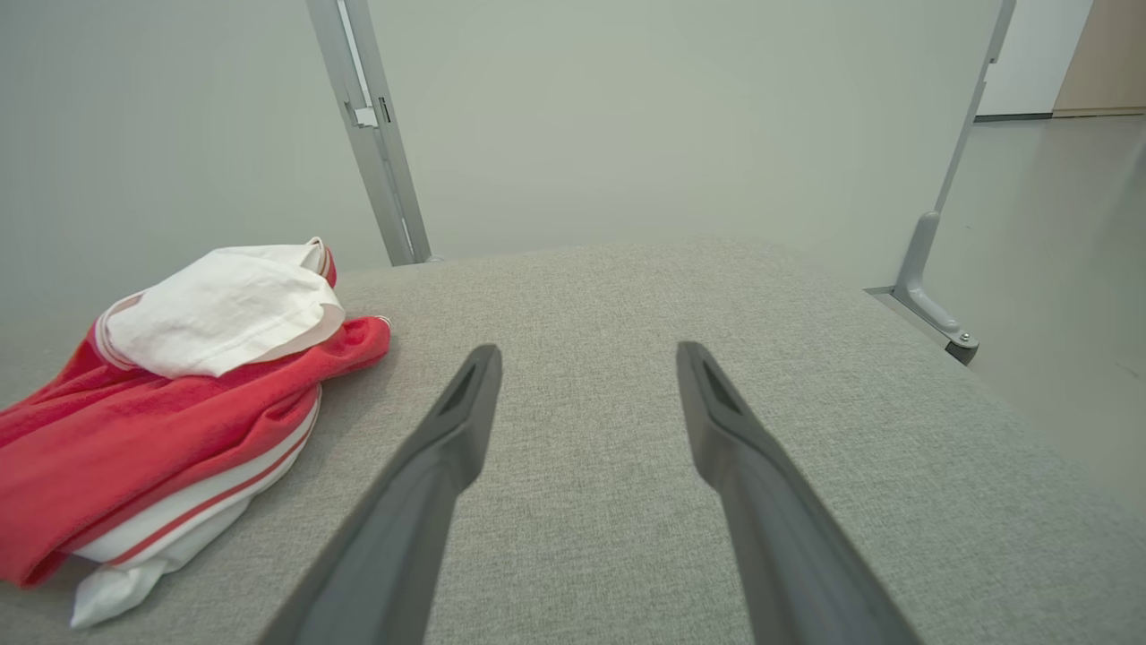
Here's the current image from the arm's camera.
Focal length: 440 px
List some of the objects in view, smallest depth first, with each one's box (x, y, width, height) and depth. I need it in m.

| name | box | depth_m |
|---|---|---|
| red and white garment | [0, 239, 390, 388] | 0.225 |
| grey partition panel | [368, 0, 632, 287] | 0.742 |

